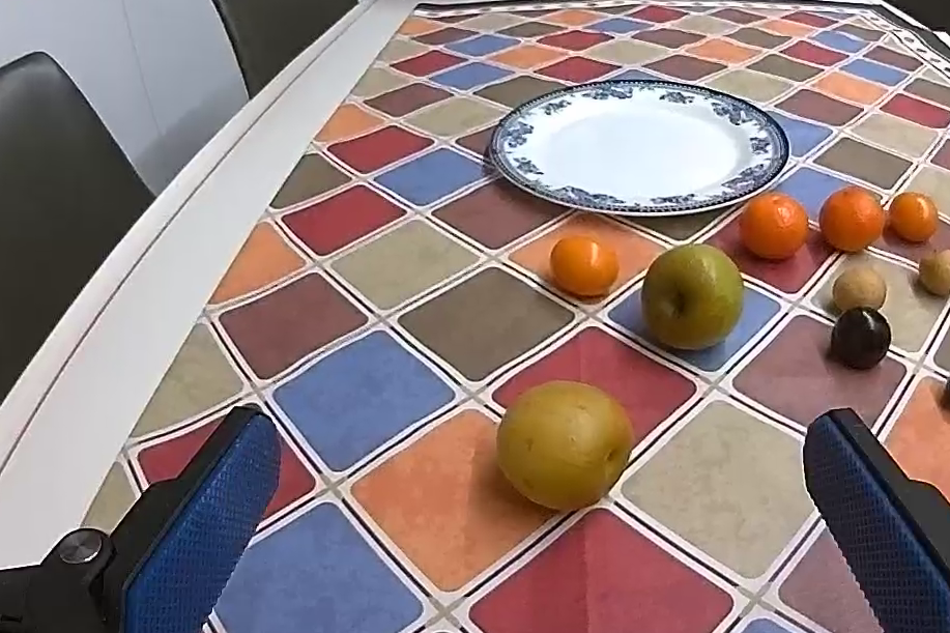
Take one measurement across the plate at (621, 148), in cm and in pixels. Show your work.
Physical size ≈ 21.7 cm
Opposite edges: (490, 146), (788, 146)
Size in pixels = 788 − 490 = 298 px
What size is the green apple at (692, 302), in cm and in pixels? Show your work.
Physical size ≈ 4.7 cm
Opposite edges: (692, 245), (692, 350)
Size in pixels = 350 − 245 = 105 px
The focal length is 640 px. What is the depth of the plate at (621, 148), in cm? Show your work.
Depth = focal length × physical size ÷ size in pixels = 640 × 21.7 ÷ 298 = 46.6 cm
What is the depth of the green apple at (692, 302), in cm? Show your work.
Depth = focal length × physical size ÷ size in pixels = 640 × 4.7 ÷ 105 = 28.6 cm
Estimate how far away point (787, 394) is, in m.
0.266
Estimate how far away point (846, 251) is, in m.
0.341
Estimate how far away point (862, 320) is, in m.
0.269
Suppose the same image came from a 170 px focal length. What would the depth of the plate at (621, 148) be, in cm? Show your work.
Depth = focal length × physical size ÷ size in pixels = 170 × 21.7 ÷ 298 = 12.4 cm
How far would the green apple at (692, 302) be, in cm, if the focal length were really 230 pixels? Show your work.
Depth = focal length × physical size ÷ size in pixels = 230 × 4.7 ÷ 105 = 10.3 cm
